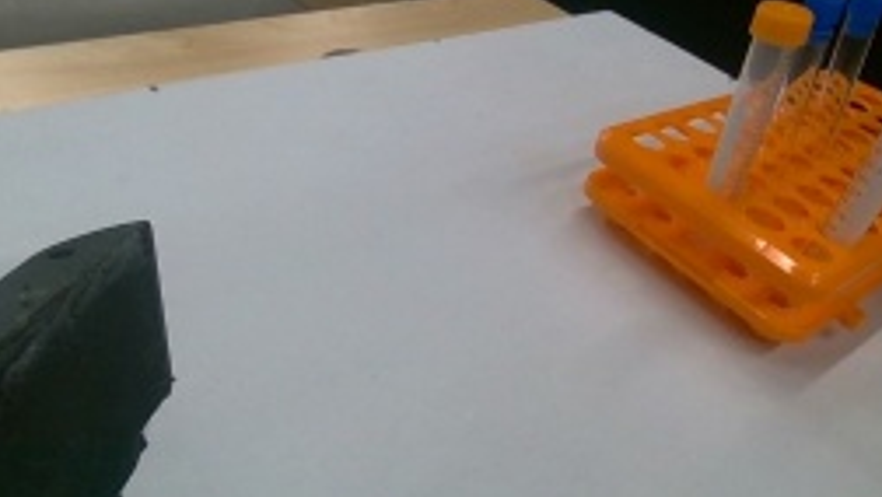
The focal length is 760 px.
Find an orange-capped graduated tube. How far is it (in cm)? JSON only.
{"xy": [782, 15], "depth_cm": 28.3}
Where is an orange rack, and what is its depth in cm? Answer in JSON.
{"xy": [750, 246], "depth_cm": 30.8}
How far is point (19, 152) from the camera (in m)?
0.33
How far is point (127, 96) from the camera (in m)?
0.39
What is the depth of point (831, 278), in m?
0.30
